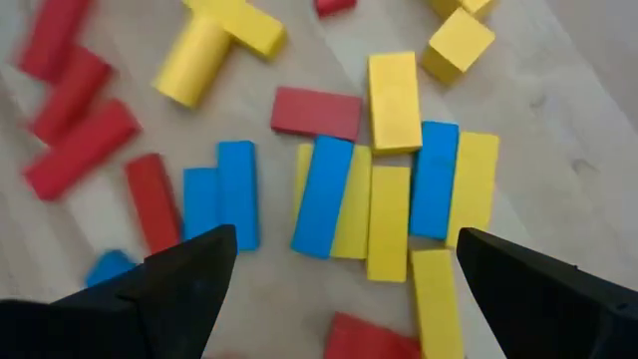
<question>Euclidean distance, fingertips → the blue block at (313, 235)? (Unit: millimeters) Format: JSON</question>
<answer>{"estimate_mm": 98}</answer>
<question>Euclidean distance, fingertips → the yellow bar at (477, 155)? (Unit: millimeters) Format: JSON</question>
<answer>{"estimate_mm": 141}</answer>
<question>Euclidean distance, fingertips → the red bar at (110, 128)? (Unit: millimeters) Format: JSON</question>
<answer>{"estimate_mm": 221}</answer>
